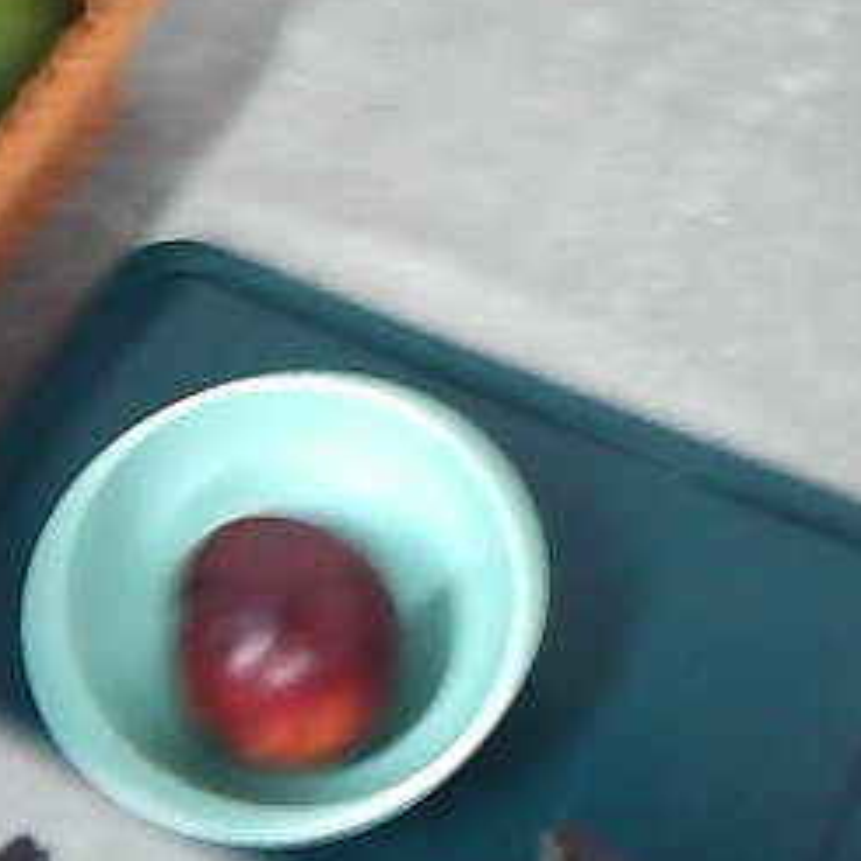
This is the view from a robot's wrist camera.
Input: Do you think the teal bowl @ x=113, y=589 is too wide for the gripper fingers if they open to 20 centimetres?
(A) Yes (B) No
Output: B
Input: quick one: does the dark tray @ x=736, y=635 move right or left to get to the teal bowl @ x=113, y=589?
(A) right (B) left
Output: B
